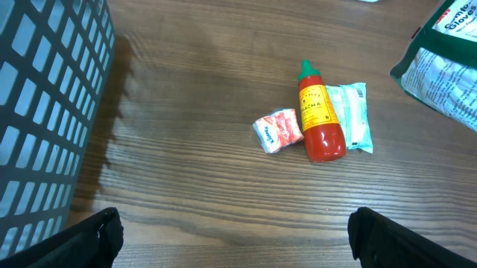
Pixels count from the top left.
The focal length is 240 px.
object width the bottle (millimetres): 48
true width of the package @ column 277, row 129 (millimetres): 66
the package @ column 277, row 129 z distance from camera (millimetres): 376
